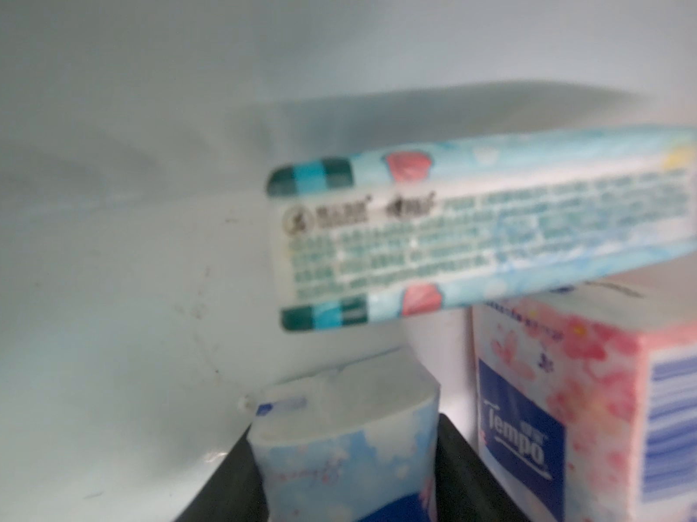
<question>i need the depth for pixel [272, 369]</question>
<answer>9.6cm</answer>
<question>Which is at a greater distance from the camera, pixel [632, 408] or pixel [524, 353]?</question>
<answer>pixel [524, 353]</answer>
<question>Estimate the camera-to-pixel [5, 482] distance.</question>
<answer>8.7cm</answer>
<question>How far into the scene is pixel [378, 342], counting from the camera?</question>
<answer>10.1cm</answer>
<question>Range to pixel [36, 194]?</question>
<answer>7.4cm</answer>
